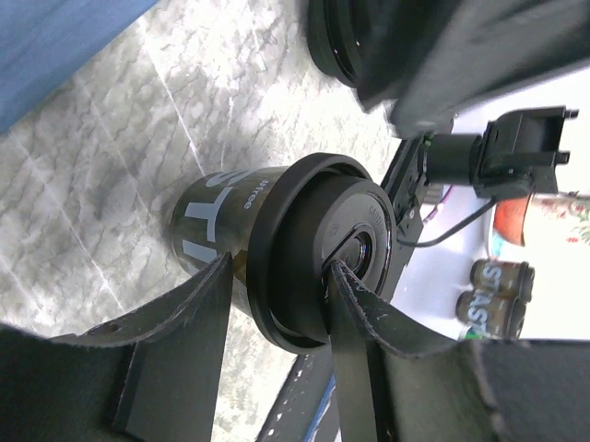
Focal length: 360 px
Query: What's the camera depth reading for the spot at pixel x=371, y=331?
Result: approximately 7.6 centimetres
Query: What's the camera depth reading for the spot at pixel x=561, y=244?
Result: approximately 69.7 centimetres
Query: What's the camera depth reading for the spot at pixel x=252, y=171?
Result: approximately 17.2 centimetres
Query: What's the camera depth reading for the spot at pixel x=299, y=302?
Result: approximately 13.1 centimetres
Query: What's the camera depth reading for the spot at pixel x=65, y=125?
Result: approximately 15.7 centimetres
Query: What's the camera depth reading for the spot at pixel x=547, y=257?
Result: approximately 76.1 centimetres
Query: does the camera sit more than 46 centimetres from the spot at pixel x=123, y=308
Answer yes or no.
Result: no
Query: Measure the straight-line distance from the spot at pixel x=371, y=331 to the spot at pixel x=547, y=257.
Result: approximately 86.4 centimetres
